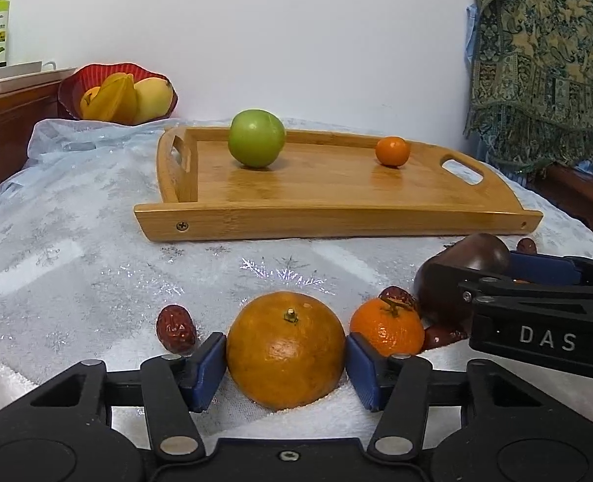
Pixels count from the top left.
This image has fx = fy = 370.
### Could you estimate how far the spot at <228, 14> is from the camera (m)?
0.658 meters

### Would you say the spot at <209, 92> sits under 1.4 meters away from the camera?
yes

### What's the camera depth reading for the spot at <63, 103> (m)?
0.487 meters

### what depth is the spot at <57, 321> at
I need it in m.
0.174 meters

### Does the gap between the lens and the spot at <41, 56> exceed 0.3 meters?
yes

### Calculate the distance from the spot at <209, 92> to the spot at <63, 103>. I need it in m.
0.329 meters

